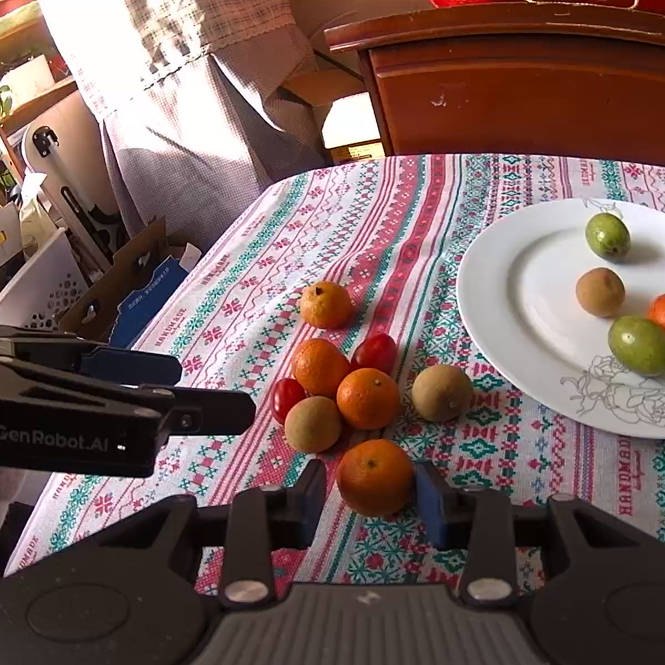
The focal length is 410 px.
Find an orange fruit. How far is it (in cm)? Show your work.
Pixel: (374, 476)
Endpoints: (374, 439), (374, 516)
Size in the image = 516 − 439 = 77 px
Actual size ≈ 3.1 cm
Distance from the camera = focal length × actual size / size in the image = 410 × 3.1 / 77 = 16.5 cm
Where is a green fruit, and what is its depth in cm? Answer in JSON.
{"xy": [639, 344], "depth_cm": 16.1}
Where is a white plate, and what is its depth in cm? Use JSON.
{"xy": [522, 269], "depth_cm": 24.2}
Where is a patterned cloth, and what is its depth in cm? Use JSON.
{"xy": [389, 229], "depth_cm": 32.1}
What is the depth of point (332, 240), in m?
0.330
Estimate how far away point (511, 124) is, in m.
0.322
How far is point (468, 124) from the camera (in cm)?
33.9
